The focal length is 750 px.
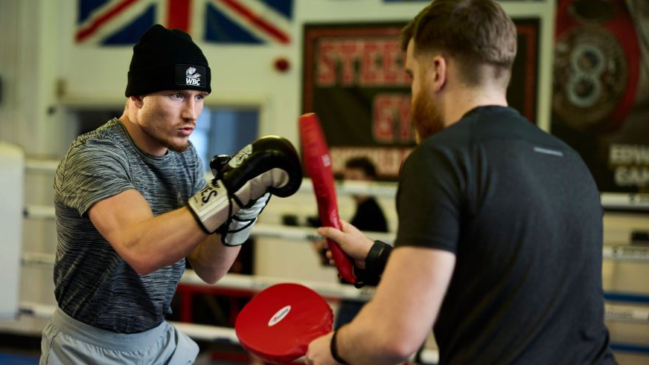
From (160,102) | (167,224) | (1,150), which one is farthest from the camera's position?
(1,150)

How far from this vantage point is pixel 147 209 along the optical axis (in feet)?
5.32

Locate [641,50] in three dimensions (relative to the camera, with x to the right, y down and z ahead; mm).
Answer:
(1978, -826, 4719)

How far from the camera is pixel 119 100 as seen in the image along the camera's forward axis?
18.6 feet

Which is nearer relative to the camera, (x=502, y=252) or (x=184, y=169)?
(x=502, y=252)

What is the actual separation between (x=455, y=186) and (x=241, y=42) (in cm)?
436

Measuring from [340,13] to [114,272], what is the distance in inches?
147

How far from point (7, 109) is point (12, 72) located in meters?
0.28

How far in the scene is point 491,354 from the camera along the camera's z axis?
4.25 ft

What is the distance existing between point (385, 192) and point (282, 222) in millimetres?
1639

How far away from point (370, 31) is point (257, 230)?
196 centimetres

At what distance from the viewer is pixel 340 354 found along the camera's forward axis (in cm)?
135

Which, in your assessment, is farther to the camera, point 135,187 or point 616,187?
point 616,187

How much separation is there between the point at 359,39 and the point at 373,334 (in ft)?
13.4

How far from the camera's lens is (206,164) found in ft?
20.2

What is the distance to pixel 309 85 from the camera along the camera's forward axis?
5230 millimetres

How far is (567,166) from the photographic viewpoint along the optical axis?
136cm

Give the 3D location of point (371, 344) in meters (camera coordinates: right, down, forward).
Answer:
(0.08, 0.27, 1.27)

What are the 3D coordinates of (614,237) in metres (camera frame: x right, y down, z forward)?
(1.82, 0.35, 4.76)

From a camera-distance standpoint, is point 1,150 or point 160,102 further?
point 1,150

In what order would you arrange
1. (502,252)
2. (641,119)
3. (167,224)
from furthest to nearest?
(641,119) → (167,224) → (502,252)

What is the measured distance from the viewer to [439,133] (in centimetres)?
133

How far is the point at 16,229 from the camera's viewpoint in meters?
3.91
